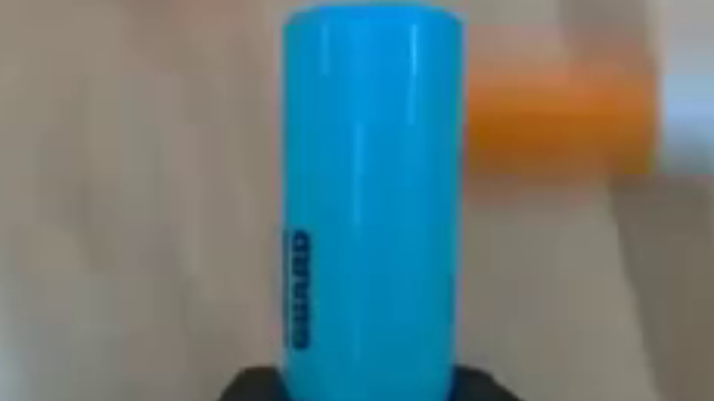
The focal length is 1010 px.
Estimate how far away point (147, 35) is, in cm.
15.0
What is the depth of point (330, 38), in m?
0.09
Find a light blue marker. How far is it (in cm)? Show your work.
Position in the image: (370, 268)
Opposite edges: (291, 398), (450, 400)
Apparent size = sqrt((450 - 291)^2 + (400 - 398)^2) = 159 px
Real size: about 1.5 cm
Depth = focal length * real size / apparent size = 1010 * 1.5 / 159 = 9.5 cm
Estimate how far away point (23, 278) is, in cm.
14.5
